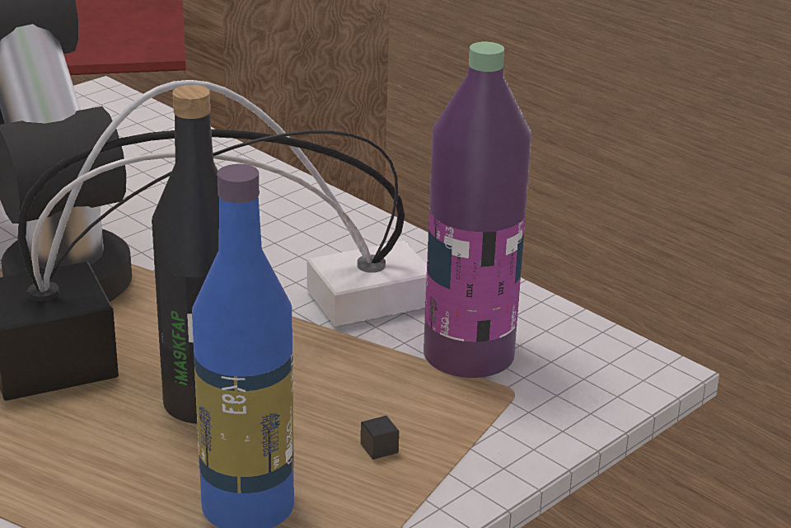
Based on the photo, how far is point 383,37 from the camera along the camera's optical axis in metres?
2.60

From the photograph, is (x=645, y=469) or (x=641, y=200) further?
(x=641, y=200)

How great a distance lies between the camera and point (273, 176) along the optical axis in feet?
5.73

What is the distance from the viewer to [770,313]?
3.13m

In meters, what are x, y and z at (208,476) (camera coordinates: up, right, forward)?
(-0.168, -0.149, 1.162)

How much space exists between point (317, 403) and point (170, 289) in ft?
0.60

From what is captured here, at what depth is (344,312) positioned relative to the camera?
4.736ft

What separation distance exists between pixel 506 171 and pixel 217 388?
0.34 metres

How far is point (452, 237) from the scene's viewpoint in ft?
4.30

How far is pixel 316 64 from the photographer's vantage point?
250.5 centimetres

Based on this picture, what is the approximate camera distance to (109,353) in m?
1.34

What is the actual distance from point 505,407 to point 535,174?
2.41m

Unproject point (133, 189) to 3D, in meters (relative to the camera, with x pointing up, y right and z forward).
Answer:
(0.087, -0.305, 1.706)

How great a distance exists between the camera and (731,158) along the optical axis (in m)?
3.82

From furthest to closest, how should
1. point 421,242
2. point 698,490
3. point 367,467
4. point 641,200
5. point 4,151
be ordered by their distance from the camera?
1. point 641,200
2. point 698,490
3. point 421,242
4. point 4,151
5. point 367,467

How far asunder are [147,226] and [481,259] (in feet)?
1.55

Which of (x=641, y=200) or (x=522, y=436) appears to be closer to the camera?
(x=522, y=436)
